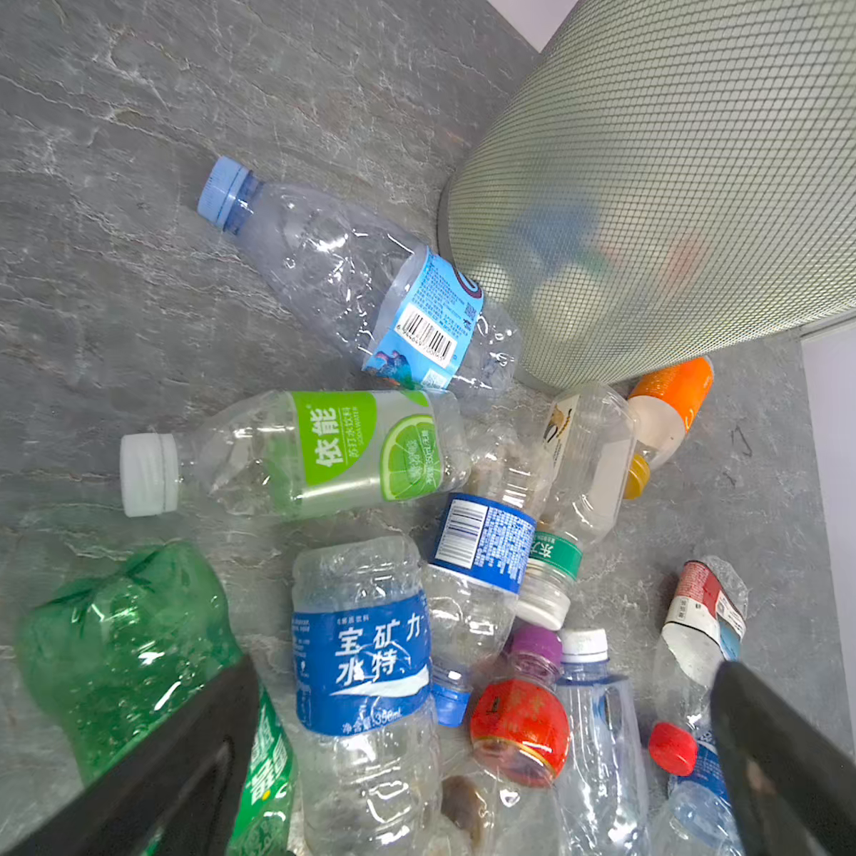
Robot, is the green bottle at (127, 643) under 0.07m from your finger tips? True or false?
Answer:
False.
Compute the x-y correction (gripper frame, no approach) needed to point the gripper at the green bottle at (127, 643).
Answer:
Left 0.116m, then down 0.049m.
